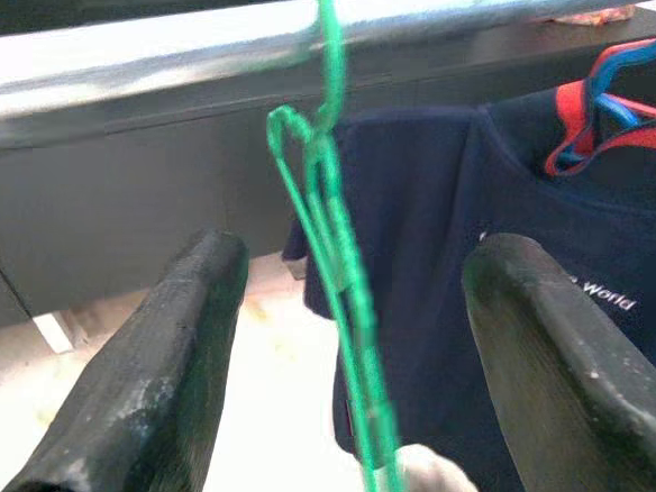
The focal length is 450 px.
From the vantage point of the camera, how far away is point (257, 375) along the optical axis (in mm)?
950

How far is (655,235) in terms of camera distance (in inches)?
10.41

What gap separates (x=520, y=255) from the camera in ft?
0.283

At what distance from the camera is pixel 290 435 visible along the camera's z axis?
0.862m

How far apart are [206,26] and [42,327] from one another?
37.92 inches

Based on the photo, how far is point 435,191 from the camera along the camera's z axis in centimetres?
33.4

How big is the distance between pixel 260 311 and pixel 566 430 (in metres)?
1.033

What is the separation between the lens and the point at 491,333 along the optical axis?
8.9 centimetres

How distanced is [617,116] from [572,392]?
0.240 m

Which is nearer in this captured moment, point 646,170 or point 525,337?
point 525,337

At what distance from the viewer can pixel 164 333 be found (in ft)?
0.209

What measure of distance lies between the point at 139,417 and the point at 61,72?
4.62 inches

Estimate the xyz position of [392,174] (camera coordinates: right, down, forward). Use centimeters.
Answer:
(4.8, -5.3, 33.6)

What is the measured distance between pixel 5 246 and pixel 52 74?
68.1 cm

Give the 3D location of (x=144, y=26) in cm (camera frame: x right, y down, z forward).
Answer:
(-5.5, -6.6, 13.3)

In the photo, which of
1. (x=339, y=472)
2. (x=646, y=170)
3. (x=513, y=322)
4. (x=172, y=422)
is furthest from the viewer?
(x=339, y=472)

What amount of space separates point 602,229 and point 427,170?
117 mm

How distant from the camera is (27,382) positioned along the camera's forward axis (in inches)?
36.58

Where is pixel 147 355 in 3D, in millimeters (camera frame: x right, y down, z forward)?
(-24, 15, 61)

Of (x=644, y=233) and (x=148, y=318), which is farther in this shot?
(x=644, y=233)

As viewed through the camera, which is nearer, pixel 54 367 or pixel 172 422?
pixel 172 422

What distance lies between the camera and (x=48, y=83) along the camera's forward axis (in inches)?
5.12

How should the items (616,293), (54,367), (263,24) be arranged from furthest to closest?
(54,367) → (616,293) → (263,24)
